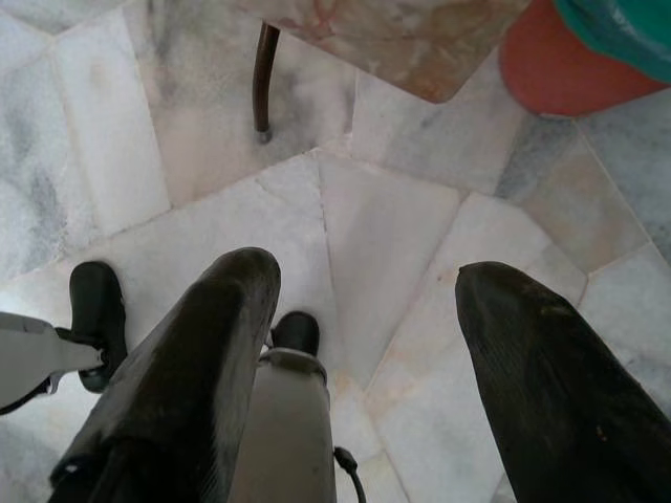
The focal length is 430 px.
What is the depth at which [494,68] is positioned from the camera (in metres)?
0.65

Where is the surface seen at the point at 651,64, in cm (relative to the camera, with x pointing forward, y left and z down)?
(38.8, -30.4, -17.1)

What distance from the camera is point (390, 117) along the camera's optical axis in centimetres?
64.9

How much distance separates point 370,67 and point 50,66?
541 millimetres

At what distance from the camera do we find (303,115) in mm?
647

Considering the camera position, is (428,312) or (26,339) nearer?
(26,339)

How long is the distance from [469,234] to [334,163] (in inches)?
9.23

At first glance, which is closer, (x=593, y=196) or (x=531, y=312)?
(x=531, y=312)

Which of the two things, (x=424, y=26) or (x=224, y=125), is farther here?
(x=224, y=125)

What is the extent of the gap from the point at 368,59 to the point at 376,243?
321mm

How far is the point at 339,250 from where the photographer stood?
2.114 feet

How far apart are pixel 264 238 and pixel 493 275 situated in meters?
0.57

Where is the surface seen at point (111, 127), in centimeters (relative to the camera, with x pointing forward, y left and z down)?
(64.3, 33.1, -18.3)

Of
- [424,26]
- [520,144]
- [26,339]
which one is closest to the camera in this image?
[424,26]

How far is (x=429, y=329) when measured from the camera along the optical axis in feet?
2.12

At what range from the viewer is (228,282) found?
7.5 centimetres

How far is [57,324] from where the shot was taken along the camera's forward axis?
64.4cm

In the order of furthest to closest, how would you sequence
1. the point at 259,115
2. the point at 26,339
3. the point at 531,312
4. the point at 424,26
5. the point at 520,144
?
the point at 520,144
the point at 259,115
the point at 26,339
the point at 424,26
the point at 531,312

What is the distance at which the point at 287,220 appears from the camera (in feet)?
2.12

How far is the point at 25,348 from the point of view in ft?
1.39

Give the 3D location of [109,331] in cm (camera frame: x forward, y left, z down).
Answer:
(61.9, 32.2, 12.5)

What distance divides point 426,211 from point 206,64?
406mm

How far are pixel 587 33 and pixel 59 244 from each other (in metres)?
0.74
